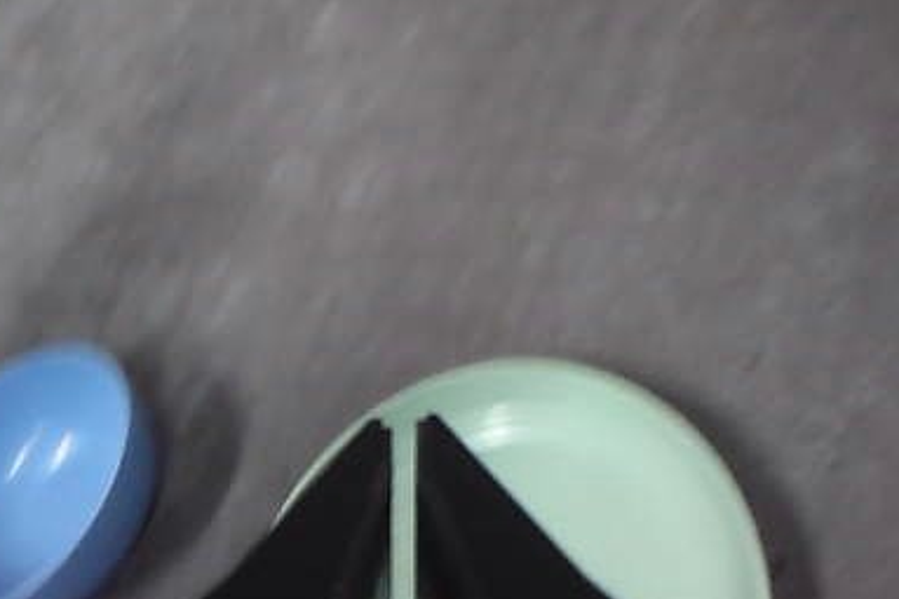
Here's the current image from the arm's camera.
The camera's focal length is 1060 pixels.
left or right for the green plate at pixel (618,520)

right

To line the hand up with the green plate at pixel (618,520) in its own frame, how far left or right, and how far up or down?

8.2 cm to the right, then 18.4 cm down

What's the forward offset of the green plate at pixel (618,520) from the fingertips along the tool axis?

22.3 cm

